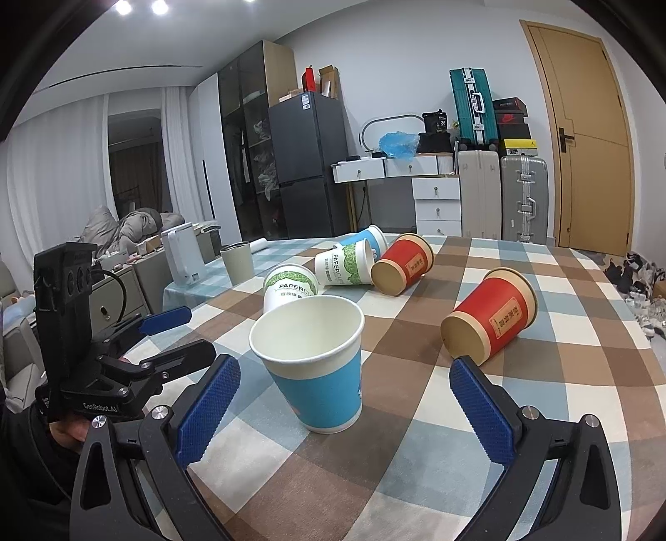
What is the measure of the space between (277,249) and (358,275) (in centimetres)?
75.2

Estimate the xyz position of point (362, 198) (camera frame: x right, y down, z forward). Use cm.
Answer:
(17.6, -81.9, 227.0)

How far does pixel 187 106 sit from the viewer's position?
2.193m

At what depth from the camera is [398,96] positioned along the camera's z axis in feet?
5.745

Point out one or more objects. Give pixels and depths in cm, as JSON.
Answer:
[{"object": "red cup", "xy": [490, 316], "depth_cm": 18.6}, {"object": "blue cup", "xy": [317, 366], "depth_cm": 12.8}]

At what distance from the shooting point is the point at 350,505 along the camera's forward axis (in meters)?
0.112

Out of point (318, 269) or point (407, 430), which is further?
point (318, 269)

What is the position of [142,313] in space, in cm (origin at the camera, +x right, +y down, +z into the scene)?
(-87.8, 11.6, 86.1)

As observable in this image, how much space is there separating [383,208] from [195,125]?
2.522 meters

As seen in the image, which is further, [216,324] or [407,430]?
[216,324]

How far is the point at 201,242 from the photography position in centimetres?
108.1

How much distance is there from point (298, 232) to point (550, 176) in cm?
232.5

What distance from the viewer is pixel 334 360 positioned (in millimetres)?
130

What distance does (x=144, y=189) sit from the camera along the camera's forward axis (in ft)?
8.985

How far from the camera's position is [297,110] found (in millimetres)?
1735

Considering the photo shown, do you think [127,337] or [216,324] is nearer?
[127,337]

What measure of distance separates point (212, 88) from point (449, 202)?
2849 mm

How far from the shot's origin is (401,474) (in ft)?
0.421
